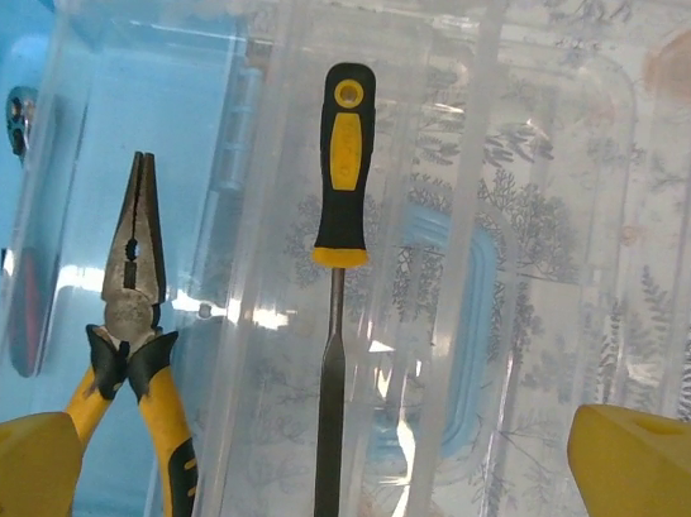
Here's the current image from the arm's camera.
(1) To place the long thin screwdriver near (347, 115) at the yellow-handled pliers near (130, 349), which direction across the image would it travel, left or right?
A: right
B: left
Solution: B
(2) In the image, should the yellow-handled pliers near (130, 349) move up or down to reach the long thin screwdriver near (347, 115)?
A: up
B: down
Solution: A
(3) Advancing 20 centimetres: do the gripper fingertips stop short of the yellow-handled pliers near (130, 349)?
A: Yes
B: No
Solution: B
